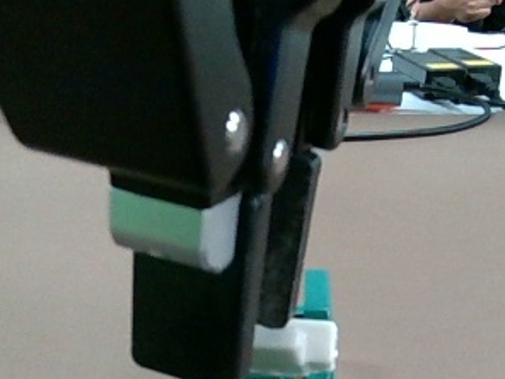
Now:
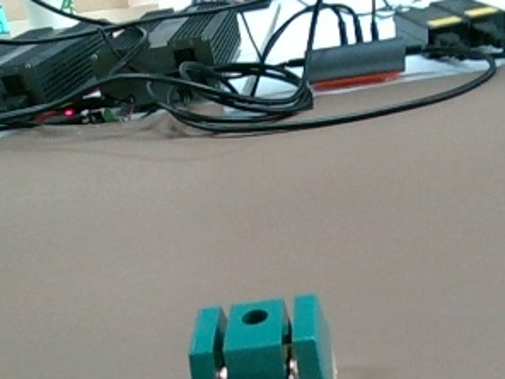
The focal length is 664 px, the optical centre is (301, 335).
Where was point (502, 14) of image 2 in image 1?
[497, 68]
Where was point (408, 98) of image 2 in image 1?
[404, 127]
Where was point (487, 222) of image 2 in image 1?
[483, 245]
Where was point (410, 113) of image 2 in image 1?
[406, 141]
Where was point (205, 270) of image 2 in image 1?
hidden
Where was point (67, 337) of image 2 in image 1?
[37, 300]
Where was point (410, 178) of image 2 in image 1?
[406, 197]
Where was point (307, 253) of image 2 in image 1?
hidden
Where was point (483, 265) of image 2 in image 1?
[480, 283]
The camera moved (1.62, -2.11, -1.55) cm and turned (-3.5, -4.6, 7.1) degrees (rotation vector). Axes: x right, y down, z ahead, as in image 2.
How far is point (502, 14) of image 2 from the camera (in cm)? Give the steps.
Same point in image 1: (497, 68)
Lens distortion: small
Corrected for the turn = (497, 68) rotated by (3.5, 4.6, -7.1) degrees = (523, -15)
Disparity in y = -15 - 14 = -29 px
Pixels from centre = -15 - 335 = -350 px
Depth = (focal length * move down - pixels from centre * move ahead) / disparity = (664 * (-2.11) - (-350) * (-1.55)) / (-29) = (-1401.04 - 542.5) / (-29) = -1943.54 / (-29) = 67.0 cm
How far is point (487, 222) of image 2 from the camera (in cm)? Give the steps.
Same point in image 1: (483, 245)
Lens distortion: small
Corrected for the turn = (483, 245) rotated by (3.5, 4.6, -7.1) degrees = (528, 174)
Disparity in y = 174 - 222 = -48 px
Pixels from centre = 174 - 335 = -161 px
Depth = (focal length * move down - pixels from centre * move ahead) / disparity = (664 * (-2.11) - (-161) * (-1.55)) / (-48) = (-1401.04 - 249.55) / (-48) = -1650.59 / (-48) = 34.4 cm
